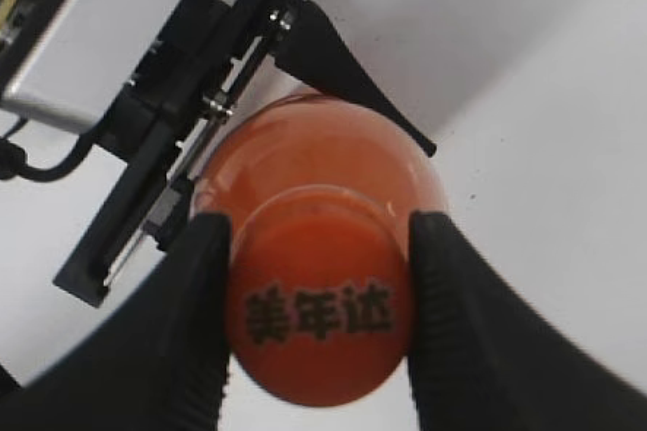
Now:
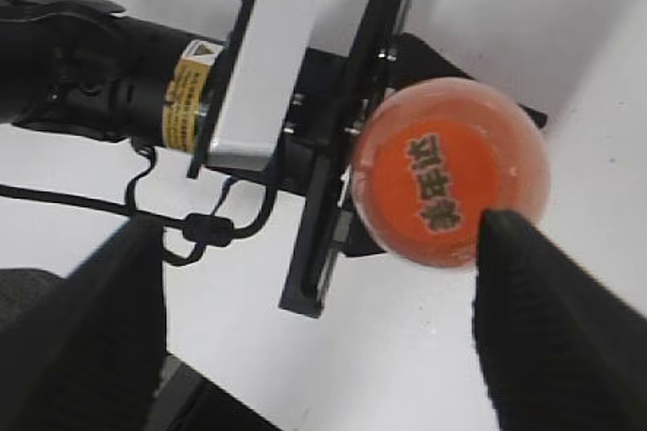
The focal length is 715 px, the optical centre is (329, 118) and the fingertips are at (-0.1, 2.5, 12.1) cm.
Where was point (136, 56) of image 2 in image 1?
out of view
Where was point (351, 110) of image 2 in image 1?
[217, 73]
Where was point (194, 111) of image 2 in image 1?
[6, 15]
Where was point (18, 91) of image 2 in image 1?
out of view
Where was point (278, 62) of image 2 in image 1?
[141, 5]
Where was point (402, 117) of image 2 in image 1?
[285, 146]
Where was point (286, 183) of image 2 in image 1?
[108, 140]
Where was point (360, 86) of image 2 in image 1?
[236, 49]
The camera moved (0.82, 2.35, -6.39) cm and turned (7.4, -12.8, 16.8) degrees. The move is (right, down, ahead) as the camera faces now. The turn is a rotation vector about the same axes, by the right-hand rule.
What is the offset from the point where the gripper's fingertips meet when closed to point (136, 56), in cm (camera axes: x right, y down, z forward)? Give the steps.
In image 1: out of view, so can't triangulate
Estimated depth ~ 31.7 cm
Right of the camera = (x - centre x) * depth / focal length = (136 - 329) * 31.7 / 715 = -8.6 cm
Down from the camera = (y - centre y) * depth / focal length = (56 - 118) * 31.7 / 715 = -2.7 cm
From the fingertips = (right, down, depth) - fingertips = (-8.6, -2.7, 31.7) - (-0.1, 2.5, 12.1) = (-8.5, -5.2, 19.6) cm
Between the fingers? no
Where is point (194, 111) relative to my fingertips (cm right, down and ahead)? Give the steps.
In image 1: (6, 15)
Lens distortion: small
Without the rotation = (6, 15) rotated by (-7.4, 12.8, -16.8) degrees = (181, 179)
Parallax in y = 179 - 111 = 68 px
Pixels from centre = 179 - 118 = 61 px
Depth = (focal length * move down - pixels from centre * move ahead) / parallax = (715 * 2.35 - 61 * (-6.39)) / 68 = (1680.25 - (-389.79)) / 68 = 2070.04 / 68 = 30.4 cm
Right of the camera = (x - centre x) * depth / focal length = (194 - 329) * 30.4 / 715 = -5.7 cm
Down from the camera = (y - centre y) * depth / focal length = (111 - 118) * 30.4 / 715 = -0.3 cm
From the fingertips = (right, down, depth) - fingertips = (-5.7, -0.3, 30.4) - (-0.1, 2.5, 12.1) = (-5.6, -2.8, 18.3) cm
Between the fingers? no
